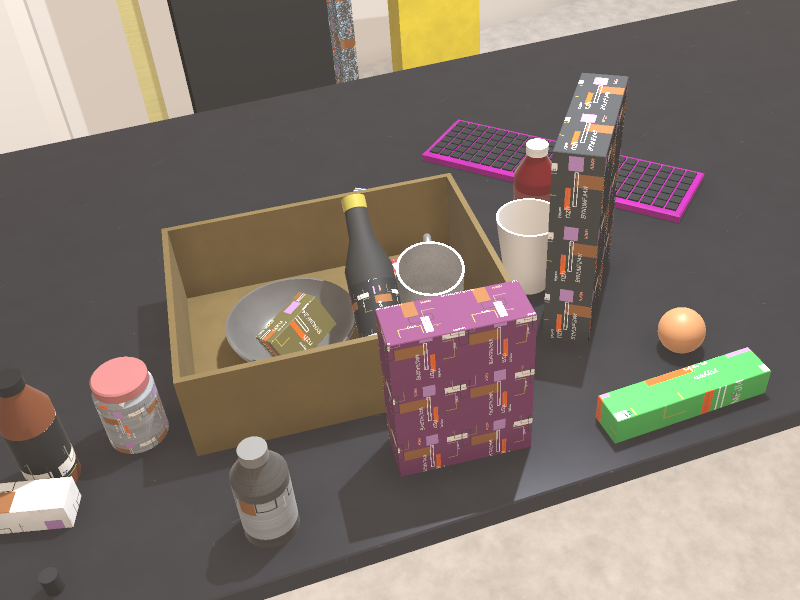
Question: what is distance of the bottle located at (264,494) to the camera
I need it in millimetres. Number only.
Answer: 861

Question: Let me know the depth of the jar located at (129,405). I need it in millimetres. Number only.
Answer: 974

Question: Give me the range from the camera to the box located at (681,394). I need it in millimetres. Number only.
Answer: 992

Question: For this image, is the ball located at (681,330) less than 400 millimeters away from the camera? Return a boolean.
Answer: False

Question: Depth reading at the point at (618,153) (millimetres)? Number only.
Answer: 1109

